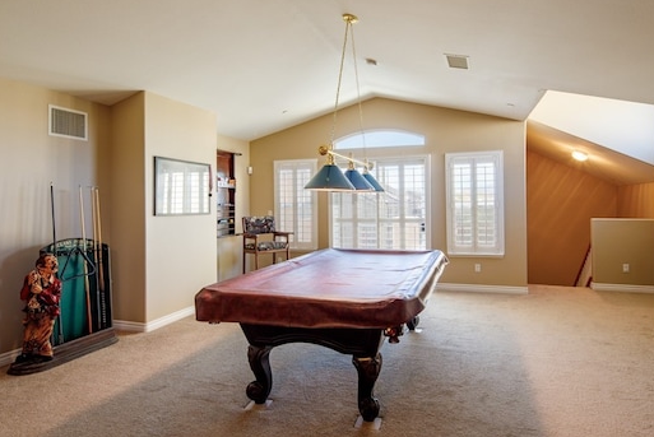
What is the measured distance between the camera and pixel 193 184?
5.12 m

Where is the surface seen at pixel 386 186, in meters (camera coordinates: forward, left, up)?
(6.64, -0.95, 0.51)

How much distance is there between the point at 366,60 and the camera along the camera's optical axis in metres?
4.73

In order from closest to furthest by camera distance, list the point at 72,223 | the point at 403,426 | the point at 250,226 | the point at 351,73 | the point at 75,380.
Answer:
the point at 403,426, the point at 75,380, the point at 72,223, the point at 351,73, the point at 250,226

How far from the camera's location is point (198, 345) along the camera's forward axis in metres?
4.01

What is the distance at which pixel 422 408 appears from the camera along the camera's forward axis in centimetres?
274

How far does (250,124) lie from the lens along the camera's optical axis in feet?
21.1

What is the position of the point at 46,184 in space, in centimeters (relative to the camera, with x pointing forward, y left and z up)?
(392, 259, 32)

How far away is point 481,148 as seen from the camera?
20.2 feet

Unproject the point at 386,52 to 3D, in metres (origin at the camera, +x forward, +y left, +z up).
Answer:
(4.25, -0.62, 1.70)

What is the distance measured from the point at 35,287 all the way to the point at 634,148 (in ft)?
21.9

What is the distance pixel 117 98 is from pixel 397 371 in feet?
12.7

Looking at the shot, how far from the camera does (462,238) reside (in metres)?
6.25

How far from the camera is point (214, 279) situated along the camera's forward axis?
18.2 ft

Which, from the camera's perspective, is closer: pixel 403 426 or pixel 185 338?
pixel 403 426

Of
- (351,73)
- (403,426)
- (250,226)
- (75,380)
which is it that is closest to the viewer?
(403,426)

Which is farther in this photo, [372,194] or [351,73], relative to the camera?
[372,194]

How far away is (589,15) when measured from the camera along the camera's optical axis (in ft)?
8.21

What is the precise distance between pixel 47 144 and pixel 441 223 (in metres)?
5.03

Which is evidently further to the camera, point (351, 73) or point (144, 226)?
point (351, 73)

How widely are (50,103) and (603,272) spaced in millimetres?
7437

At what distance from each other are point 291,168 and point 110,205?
3.14m

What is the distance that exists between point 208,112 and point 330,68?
1.69 m
